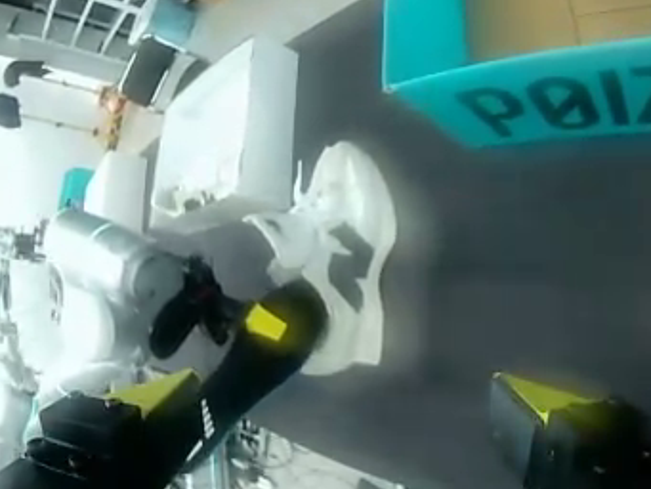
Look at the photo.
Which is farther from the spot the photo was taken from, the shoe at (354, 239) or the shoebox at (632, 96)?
shoe
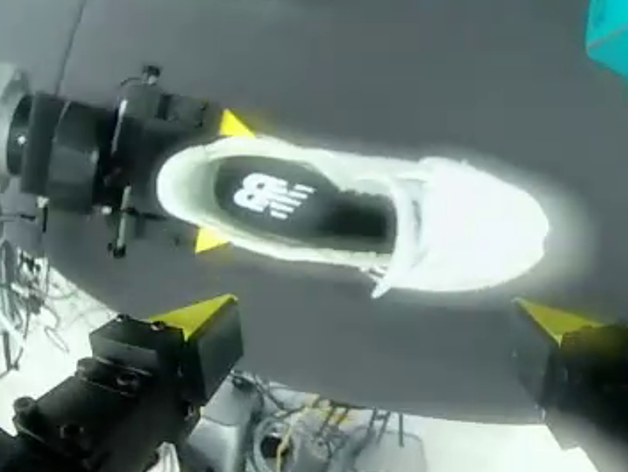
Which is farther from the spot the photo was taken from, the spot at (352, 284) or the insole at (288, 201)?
spot at (352, 284)
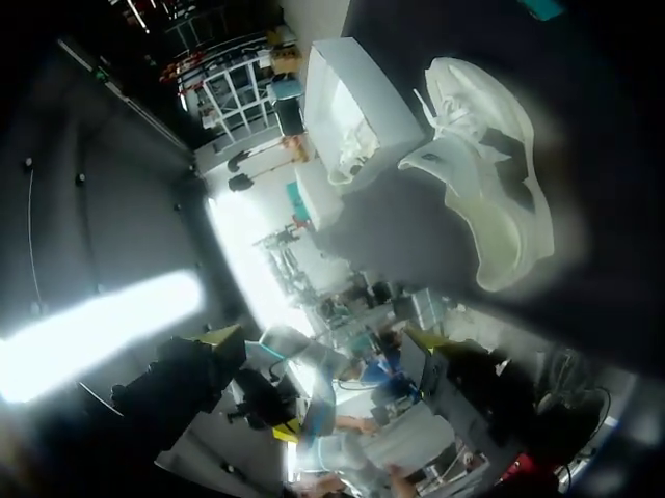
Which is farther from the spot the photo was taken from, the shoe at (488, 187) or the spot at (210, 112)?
spot at (210, 112)
